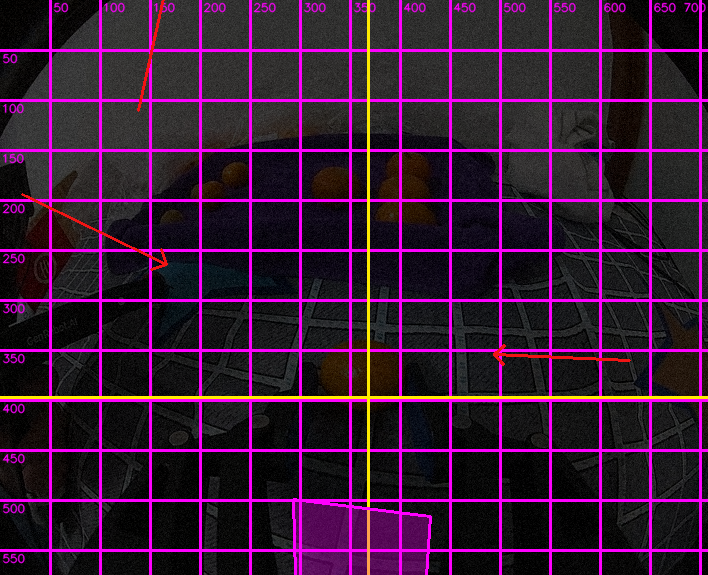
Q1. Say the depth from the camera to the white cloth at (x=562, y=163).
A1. 17.7 cm

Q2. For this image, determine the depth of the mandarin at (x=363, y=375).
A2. 10.2 cm

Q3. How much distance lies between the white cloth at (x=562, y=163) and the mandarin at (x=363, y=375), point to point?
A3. 25.7 cm

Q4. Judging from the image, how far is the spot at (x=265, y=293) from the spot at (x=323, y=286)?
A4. 4.0 cm

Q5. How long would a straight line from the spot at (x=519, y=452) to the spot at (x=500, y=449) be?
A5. 0.7 cm

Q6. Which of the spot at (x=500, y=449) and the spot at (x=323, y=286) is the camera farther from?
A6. The spot at (x=323, y=286)

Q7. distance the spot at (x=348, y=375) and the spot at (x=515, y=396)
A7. 8.2 cm

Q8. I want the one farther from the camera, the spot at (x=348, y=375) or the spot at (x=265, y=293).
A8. The spot at (x=265, y=293)

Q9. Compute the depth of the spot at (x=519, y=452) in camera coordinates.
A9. 6.4 cm

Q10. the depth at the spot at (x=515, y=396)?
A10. 11.0 cm

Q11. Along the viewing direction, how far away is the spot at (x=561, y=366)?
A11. 11.4 cm

